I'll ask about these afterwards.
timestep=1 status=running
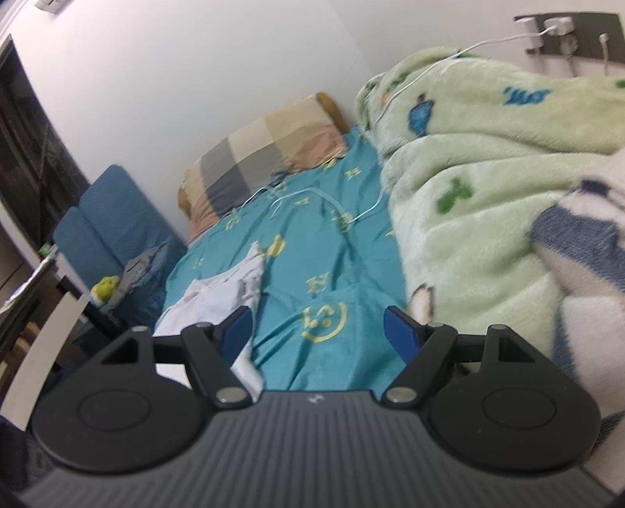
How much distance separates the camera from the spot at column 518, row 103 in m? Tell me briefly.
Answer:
It's about 0.210 m away.
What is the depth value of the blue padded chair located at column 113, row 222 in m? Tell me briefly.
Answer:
Roughly 1.283 m from the viewpoint.
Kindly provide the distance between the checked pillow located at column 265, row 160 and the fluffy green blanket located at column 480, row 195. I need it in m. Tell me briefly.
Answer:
Straight line: 0.960 m.
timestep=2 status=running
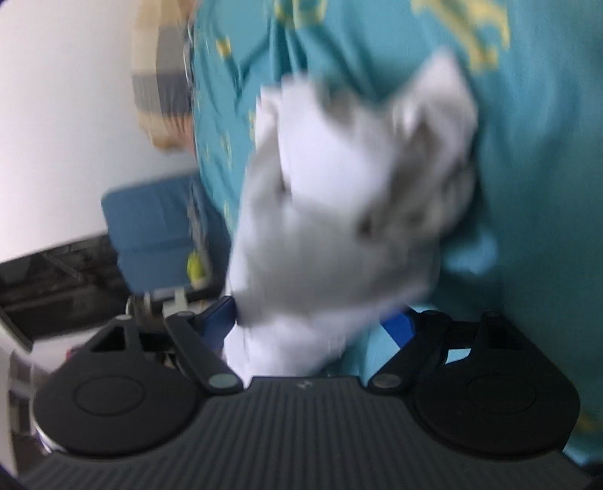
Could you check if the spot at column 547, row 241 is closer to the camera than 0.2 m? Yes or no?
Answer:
Yes
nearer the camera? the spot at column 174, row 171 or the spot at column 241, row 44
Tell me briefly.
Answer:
That's the spot at column 241, row 44.
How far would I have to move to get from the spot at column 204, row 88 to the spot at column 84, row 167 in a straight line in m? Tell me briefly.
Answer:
Looks like 0.954 m.
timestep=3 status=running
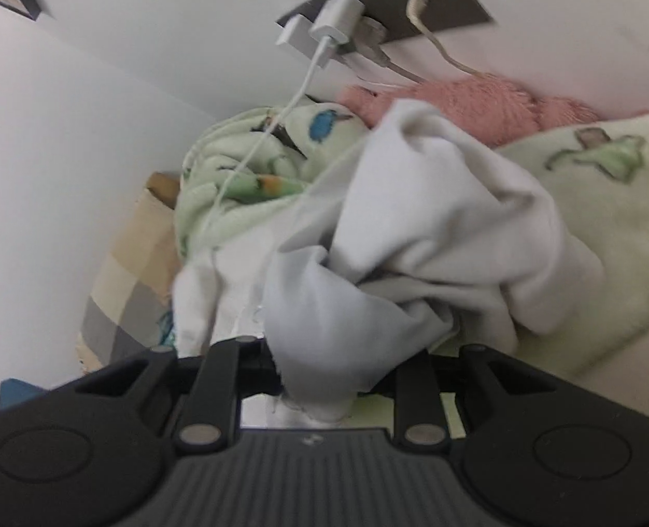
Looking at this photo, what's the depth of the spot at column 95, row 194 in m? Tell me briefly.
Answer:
Roughly 1.156 m from the viewpoint.
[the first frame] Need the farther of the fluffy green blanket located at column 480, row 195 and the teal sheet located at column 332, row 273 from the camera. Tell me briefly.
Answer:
the teal sheet
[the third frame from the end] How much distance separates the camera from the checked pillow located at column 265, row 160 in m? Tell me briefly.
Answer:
Roughly 1.071 m.
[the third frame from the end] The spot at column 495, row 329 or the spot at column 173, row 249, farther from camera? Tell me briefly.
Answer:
The spot at column 173, row 249 is more distant.
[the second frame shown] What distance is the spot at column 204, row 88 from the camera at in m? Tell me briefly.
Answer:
Looks like 0.588 m.
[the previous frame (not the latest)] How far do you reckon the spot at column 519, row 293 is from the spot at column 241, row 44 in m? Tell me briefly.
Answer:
0.450 m or so.
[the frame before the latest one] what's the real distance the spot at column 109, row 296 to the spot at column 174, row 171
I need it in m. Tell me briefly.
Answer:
About 1.097 m.
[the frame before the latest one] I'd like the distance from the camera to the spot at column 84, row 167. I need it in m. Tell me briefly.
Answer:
Maybe 1.031 m.
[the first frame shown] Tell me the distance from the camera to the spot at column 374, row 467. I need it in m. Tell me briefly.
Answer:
About 0.038 m.
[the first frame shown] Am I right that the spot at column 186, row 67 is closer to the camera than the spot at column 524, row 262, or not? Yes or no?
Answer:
No
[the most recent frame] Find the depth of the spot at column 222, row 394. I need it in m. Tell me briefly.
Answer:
Somewhere near 0.071 m.
